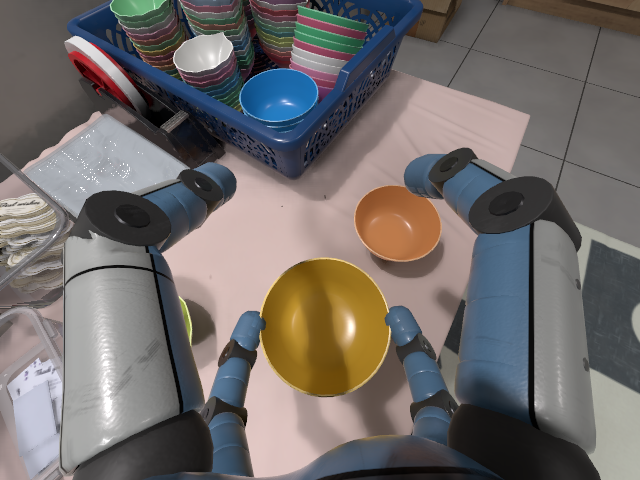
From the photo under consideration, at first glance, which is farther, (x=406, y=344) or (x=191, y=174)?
(x=406, y=344)

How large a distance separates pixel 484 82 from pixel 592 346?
84.9 centimetres

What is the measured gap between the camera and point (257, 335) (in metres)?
0.151

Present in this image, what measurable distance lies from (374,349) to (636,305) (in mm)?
764

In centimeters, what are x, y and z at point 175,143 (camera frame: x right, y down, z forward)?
(-16.5, -11.0, 27.9)

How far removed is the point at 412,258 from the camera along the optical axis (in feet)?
0.763

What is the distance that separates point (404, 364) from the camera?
0.449ft

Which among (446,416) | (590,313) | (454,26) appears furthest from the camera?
(454,26)

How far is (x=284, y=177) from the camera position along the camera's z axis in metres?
0.316

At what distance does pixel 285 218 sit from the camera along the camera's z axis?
29.1 centimetres

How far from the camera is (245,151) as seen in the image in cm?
31.7

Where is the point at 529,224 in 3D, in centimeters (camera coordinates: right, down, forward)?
(4.5, -0.3, 5.2)

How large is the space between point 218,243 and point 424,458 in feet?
0.933

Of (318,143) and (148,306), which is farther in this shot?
(318,143)

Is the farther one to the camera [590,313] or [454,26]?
[454,26]

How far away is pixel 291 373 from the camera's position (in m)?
0.153

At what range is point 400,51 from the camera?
0.943 metres

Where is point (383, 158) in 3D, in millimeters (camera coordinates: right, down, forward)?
(84, -108, 324)

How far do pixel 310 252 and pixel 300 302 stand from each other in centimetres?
8.8

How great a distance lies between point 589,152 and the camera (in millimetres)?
723

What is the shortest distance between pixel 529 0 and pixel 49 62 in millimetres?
1605

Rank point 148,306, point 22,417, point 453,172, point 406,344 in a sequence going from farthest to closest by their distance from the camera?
point 22,417 > point 406,344 > point 453,172 > point 148,306

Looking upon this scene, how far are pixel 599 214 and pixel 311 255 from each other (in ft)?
2.721
